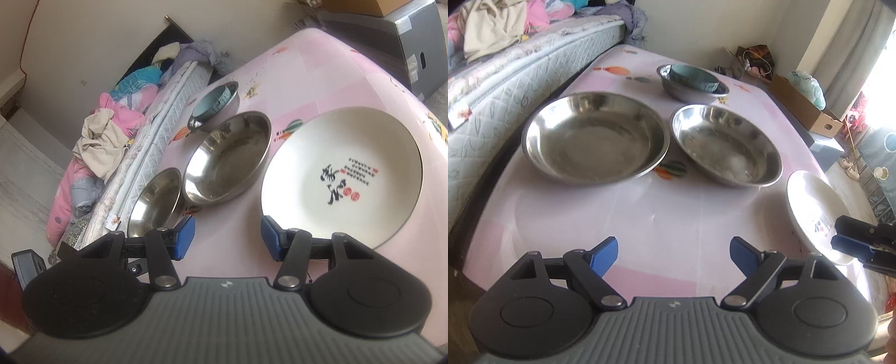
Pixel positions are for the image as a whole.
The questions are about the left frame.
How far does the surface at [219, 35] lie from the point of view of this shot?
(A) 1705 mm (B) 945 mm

A

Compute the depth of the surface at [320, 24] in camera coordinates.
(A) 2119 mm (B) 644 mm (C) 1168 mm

C

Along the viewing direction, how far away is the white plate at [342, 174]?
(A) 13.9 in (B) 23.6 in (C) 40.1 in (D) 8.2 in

D

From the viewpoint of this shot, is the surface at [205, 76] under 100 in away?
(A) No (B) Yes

B

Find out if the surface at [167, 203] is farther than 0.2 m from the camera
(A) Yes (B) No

A

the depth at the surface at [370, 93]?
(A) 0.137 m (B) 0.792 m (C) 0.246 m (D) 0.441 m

C

